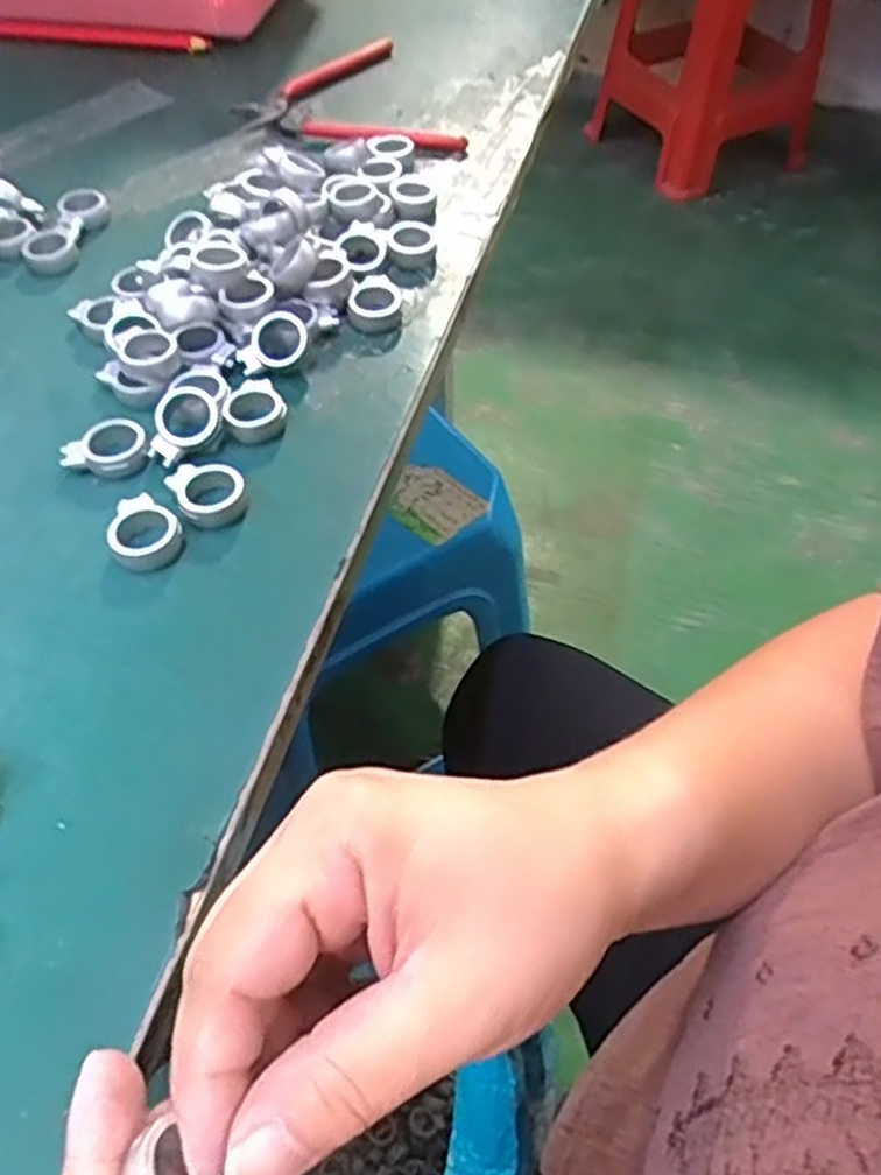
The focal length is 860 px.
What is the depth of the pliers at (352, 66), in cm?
53.3
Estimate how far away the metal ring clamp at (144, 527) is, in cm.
32.8
